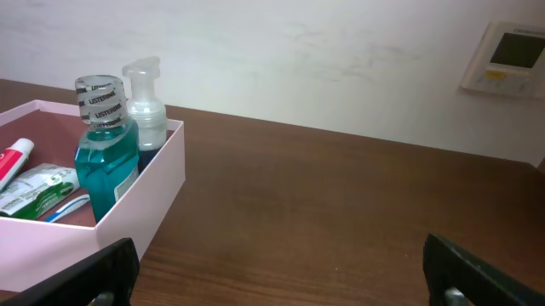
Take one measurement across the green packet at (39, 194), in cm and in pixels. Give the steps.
Physical span ≈ 5.2 cm
Edges: (23, 172), (49, 208)
Apparent span = sqrt((49 - 23)^2 + (208 - 172)^2) = 44 px
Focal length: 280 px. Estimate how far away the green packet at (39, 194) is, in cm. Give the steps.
Depth = focal length * physical span / apparent span = 280 * 5.2 / 44 = 33.1 cm
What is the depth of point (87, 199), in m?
0.329
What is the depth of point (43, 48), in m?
0.600
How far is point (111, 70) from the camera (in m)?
0.611
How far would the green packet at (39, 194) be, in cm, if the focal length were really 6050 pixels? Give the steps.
Depth = focal length * physical span / apparent span = 6050 * 5.2 / 44 = 715.0 cm
